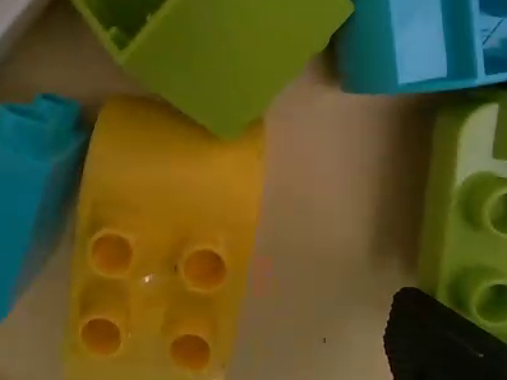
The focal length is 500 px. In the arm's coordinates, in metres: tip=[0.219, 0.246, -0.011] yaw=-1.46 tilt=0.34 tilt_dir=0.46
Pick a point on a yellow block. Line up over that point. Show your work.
Yellow block: pixel (162, 236)
Where the gripper would land: (184, 319)
Error right in the picture ≈ -0.003 m
Error up in the picture ≈ 0.017 m
Picture right, in the arm's axes = (cos(yaw), sin(yaw)) = (cos(-1.46), sin(-1.46)) = (0.111, -0.994)
Picture up, in the arm's axes = (-sin(yaw), cos(yaw)) = (0.994, 0.111)
Move = error right × picture right + error up × picture up = -0.003 × (0.111, -0.994) + 0.017 × (0.994, 0.111) = (0.017, 0.005) m
Target = tip + move = (0.219, 0.246) + (0.017, 0.005) = (0.236, 0.251) m
Distance to move = √(0.017² + 0.005²) = 0.018 m
Lined up already (within 0.02 m)? 0.018 < 0.02, so yes
